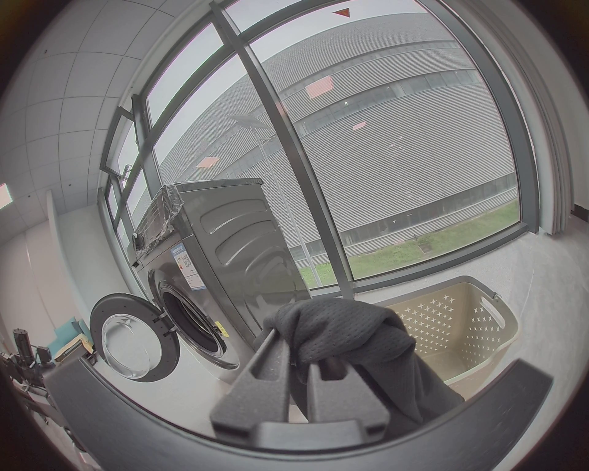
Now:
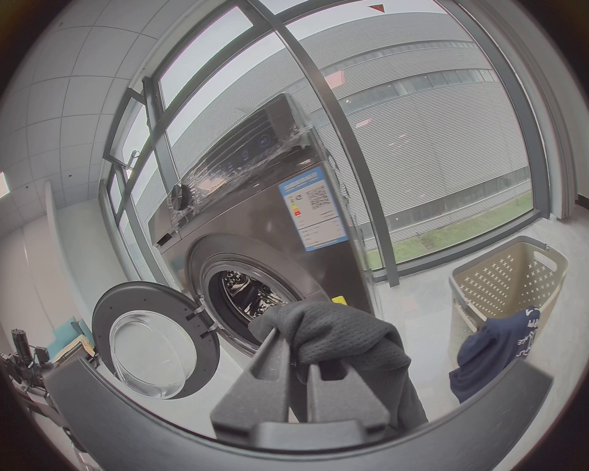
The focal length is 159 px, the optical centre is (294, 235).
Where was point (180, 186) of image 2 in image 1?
[135, 236]
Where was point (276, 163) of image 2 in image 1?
[166, 237]
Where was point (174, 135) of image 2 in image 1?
[162, 153]
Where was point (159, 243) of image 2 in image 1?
[134, 265]
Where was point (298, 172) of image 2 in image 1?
[175, 244]
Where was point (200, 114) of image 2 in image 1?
[180, 136]
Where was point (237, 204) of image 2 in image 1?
[159, 255]
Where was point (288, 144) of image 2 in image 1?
[165, 229]
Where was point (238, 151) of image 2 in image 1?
[152, 225]
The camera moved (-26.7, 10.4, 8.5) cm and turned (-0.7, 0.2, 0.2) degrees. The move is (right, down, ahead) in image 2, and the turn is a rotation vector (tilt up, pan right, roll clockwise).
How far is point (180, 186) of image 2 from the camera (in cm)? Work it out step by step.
Same point in image 1: (135, 236)
Lens distortion: too large to triangulate
Estimated depth ~ 28.7 cm
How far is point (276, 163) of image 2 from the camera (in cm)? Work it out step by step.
Same point in image 1: (166, 237)
Lens distortion: too large to triangulate
Estimated depth ~ 21.6 cm
